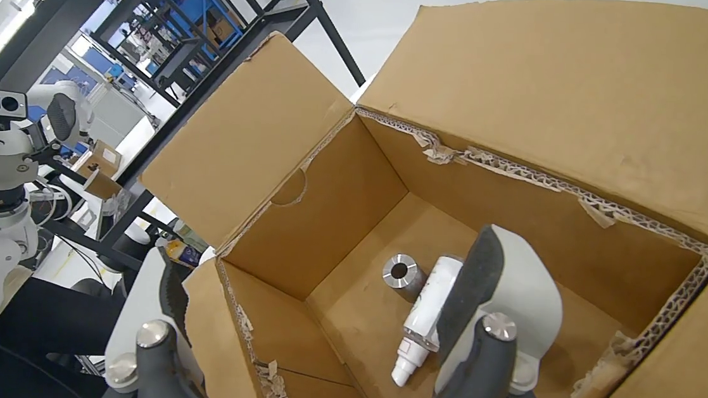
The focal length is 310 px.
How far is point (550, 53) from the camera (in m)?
0.201
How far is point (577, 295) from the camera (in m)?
0.258
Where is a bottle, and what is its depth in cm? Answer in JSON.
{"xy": [419, 342], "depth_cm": 28.6}
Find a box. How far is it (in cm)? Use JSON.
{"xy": [554, 121], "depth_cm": 18.1}
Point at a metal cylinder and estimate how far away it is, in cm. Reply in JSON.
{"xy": [402, 272], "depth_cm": 33.3}
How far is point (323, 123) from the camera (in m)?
0.338
